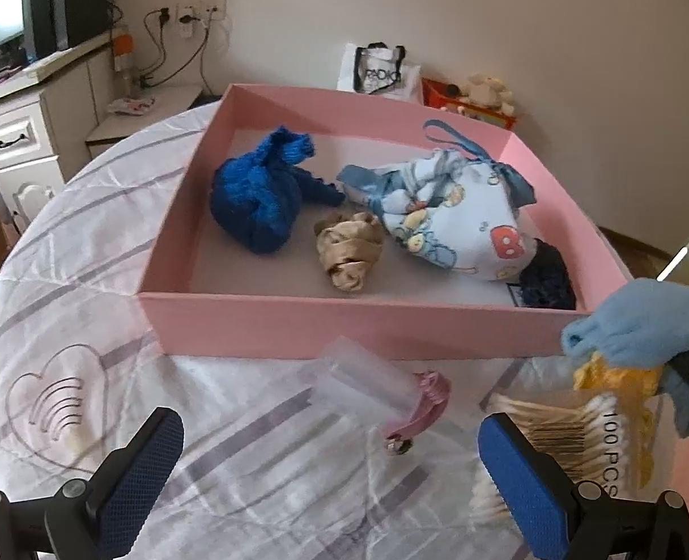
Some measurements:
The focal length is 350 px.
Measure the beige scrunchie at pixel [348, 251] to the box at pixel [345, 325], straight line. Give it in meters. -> 0.046m
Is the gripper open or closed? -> The gripper is open.
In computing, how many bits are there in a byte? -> There are eight bits in a byte.
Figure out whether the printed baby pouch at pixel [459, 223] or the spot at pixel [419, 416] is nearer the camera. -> the spot at pixel [419, 416]
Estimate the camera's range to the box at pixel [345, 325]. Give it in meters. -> 0.158m
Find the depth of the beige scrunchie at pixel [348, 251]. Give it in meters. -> 0.187m
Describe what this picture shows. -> A robot gripper is over a quilted white and grey cover, facing an open container of bundled cloth items, with a pack of cotton swabs and a small clear plastic item in front of it.
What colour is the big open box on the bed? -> The big open box is pink.
